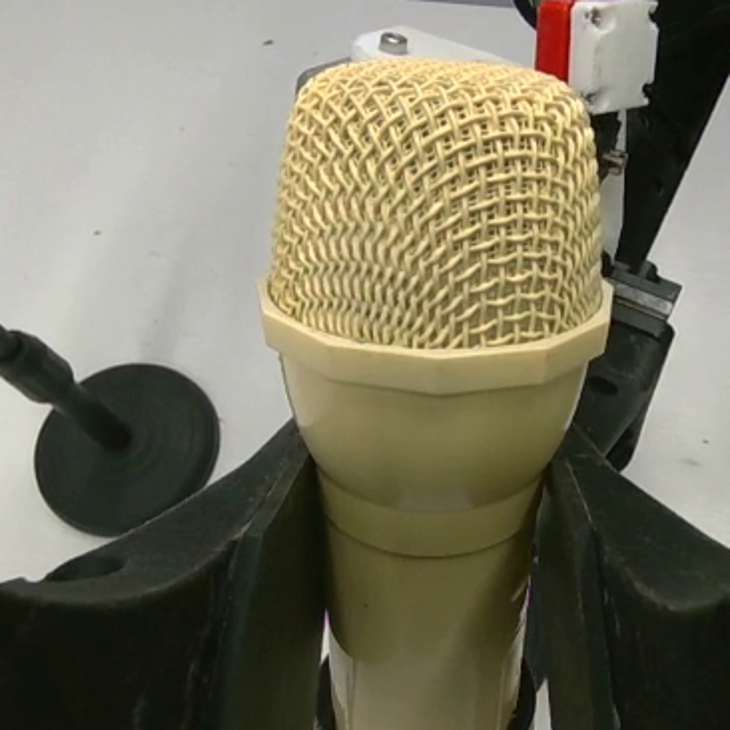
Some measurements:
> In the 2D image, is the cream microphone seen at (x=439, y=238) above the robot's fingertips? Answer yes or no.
Yes
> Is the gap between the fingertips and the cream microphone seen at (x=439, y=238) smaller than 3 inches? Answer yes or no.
Yes
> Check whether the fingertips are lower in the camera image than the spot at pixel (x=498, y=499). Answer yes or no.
No
